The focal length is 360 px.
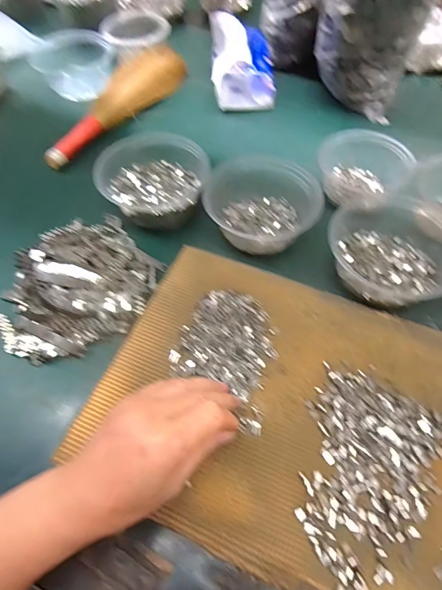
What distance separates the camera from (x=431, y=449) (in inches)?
12.18

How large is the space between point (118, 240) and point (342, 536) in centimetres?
37.1

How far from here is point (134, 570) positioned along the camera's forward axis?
0.905ft

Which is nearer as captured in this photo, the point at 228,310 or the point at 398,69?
the point at 228,310

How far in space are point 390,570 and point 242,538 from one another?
0.111m

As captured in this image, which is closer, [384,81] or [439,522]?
[439,522]

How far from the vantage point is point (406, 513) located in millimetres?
285

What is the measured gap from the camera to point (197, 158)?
0.444 metres

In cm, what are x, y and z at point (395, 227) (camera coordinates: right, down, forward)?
(20.9, -8.1, 42.8)

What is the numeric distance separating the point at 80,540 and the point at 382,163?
54.0 cm

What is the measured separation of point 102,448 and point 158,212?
26.9 cm

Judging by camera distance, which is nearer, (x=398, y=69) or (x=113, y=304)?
(x=113, y=304)

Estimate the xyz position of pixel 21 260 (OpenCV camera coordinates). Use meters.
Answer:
(-0.232, -0.041, 0.417)

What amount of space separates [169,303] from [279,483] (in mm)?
208

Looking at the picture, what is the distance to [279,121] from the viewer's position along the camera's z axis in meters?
0.616

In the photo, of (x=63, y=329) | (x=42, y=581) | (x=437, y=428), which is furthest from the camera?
(x=63, y=329)

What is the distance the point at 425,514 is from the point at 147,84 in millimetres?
656

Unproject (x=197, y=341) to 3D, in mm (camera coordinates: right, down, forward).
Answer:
(-24, 47, 364)

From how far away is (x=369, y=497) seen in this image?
0.953ft

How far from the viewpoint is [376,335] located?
36.9 cm

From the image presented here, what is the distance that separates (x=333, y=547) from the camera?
27.3 cm

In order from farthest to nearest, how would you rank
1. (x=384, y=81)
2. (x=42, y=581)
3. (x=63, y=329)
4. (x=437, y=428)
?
(x=384, y=81)
(x=63, y=329)
(x=437, y=428)
(x=42, y=581)

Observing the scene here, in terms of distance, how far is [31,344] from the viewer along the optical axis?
0.370m
